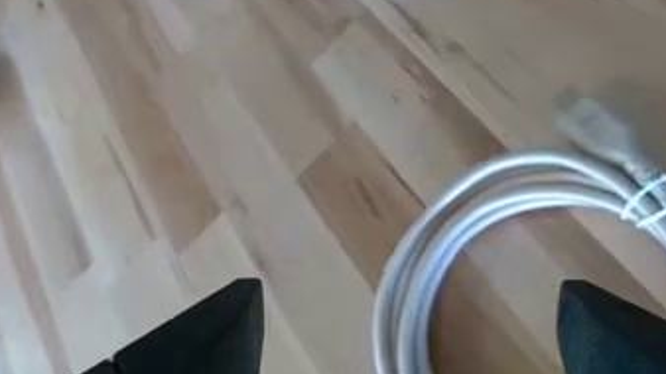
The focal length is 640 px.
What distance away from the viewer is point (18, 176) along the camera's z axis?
0.471 meters

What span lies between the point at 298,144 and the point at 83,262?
6.47 inches

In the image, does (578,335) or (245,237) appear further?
(245,237)

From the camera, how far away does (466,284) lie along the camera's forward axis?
10.68 inches

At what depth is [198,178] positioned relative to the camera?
14.77 inches

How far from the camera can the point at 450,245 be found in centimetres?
26.7

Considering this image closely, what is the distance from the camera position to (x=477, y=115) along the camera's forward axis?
0.967 ft

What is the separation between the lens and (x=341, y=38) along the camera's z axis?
1.157 feet

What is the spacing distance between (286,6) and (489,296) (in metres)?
0.214

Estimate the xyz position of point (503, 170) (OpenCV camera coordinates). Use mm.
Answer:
(71, -7, 261)

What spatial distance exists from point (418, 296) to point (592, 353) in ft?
0.568

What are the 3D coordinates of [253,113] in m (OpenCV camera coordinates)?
(-0.045, -0.042, 0.369)

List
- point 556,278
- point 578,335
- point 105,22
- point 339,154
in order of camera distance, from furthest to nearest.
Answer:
point 105,22
point 339,154
point 556,278
point 578,335

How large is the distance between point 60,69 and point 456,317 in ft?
1.193

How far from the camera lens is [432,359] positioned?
0.268 meters

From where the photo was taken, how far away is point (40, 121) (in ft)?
1.569

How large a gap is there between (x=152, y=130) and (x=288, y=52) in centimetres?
10.5

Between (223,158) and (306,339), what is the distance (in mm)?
121

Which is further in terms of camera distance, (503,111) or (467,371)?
(503,111)

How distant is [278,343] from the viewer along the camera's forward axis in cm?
31.1

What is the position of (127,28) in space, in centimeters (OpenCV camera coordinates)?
(-14.4, -11.1, 46.0)

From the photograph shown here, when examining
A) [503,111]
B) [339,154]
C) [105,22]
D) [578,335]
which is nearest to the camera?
[578,335]

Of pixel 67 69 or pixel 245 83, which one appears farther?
pixel 67 69
